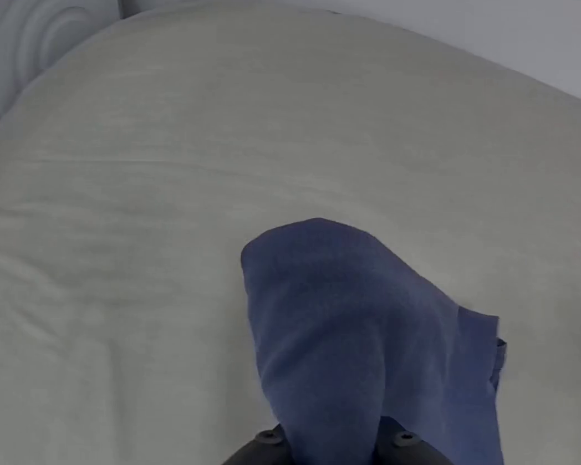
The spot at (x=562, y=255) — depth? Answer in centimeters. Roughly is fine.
28
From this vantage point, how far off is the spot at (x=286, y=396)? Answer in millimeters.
92
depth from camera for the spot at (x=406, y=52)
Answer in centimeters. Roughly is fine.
61
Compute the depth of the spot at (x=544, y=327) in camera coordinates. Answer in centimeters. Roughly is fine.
23
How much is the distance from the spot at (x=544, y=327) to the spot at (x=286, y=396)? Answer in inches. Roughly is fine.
12
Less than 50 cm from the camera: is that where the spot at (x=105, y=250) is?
Yes.
